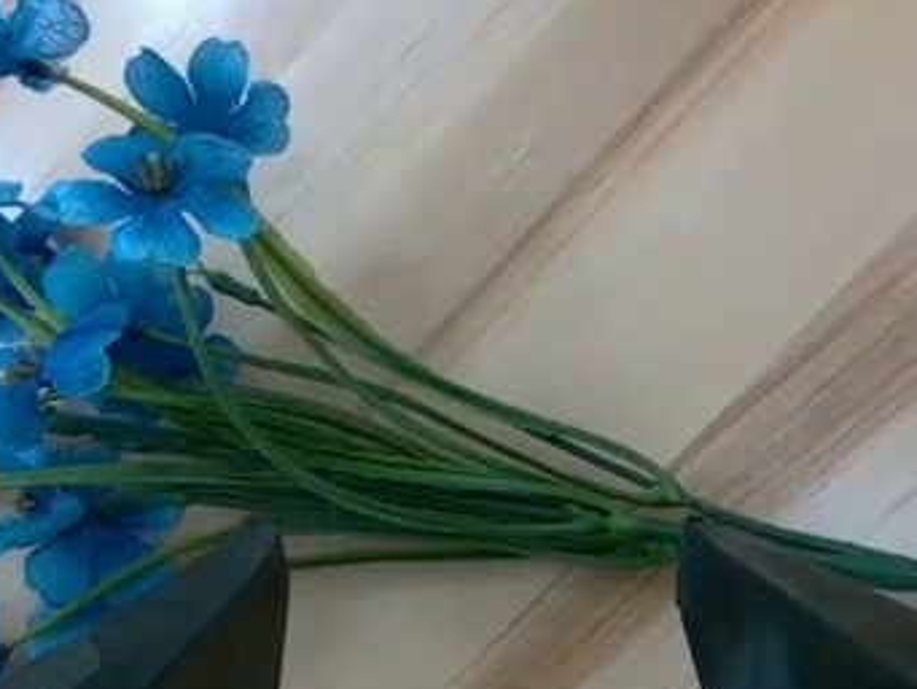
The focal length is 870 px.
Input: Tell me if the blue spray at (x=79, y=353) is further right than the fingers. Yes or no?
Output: no
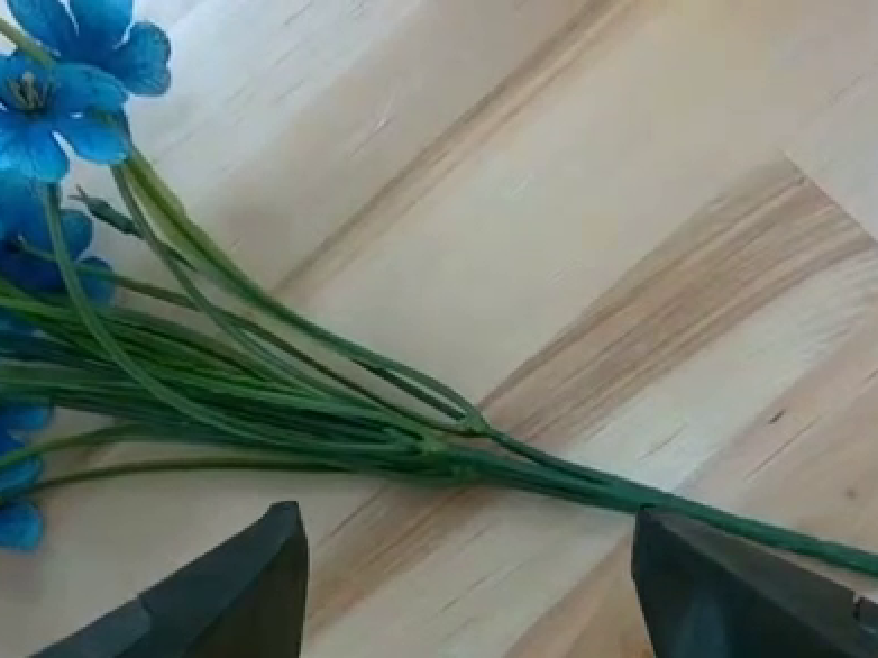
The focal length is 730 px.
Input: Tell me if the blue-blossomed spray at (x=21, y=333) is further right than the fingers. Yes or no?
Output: no
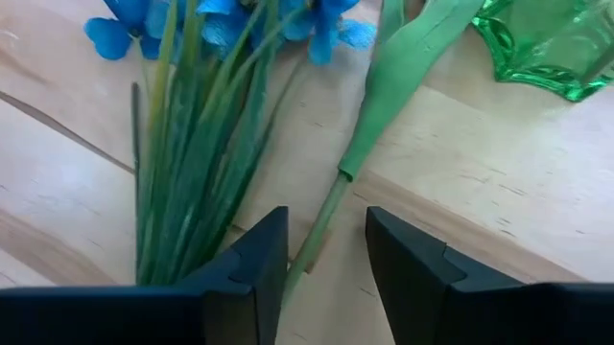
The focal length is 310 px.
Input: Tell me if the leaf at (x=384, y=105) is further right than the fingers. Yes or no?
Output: yes
